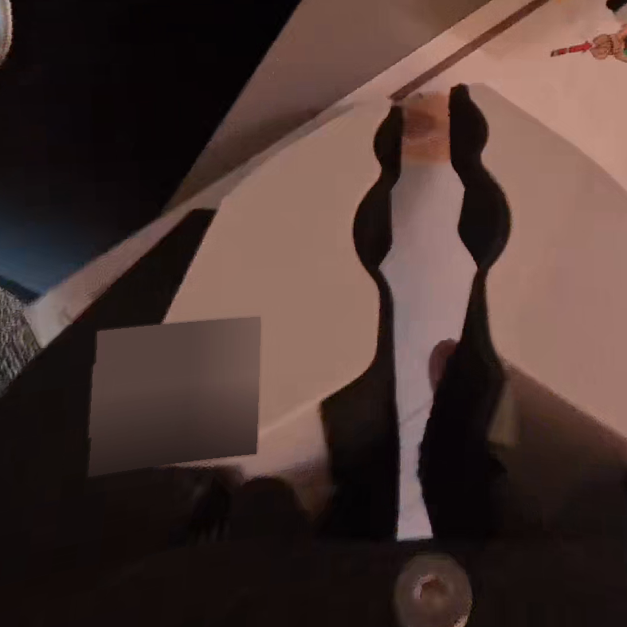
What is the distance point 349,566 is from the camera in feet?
0.19

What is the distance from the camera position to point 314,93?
0.465 ft

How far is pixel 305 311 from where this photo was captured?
82mm

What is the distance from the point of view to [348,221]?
9.2 cm

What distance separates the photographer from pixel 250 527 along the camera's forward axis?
6.5 centimetres

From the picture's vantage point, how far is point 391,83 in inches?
5.53

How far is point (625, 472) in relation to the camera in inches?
2.49

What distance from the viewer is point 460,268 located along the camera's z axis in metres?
0.15

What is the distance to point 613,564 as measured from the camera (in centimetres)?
5.4
